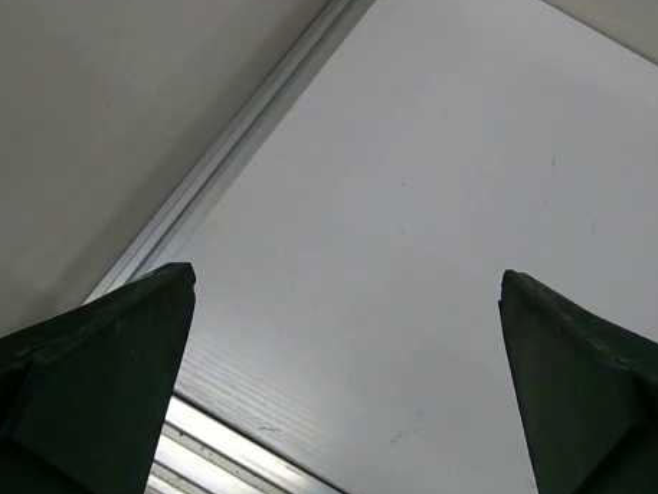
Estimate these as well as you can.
lens-to-spot at pixel (506,427) distance (inches): 20.8
closest between the spot at pixel (497,66) and the spot at pixel (160,69): spot at pixel (160,69)
depth reading for the spot at pixel (275,463) (inches): 19.4
the spot at pixel (125,36) depth value (inches): 16.3
the spot at pixel (2,284) observed depth (inches): 17.4
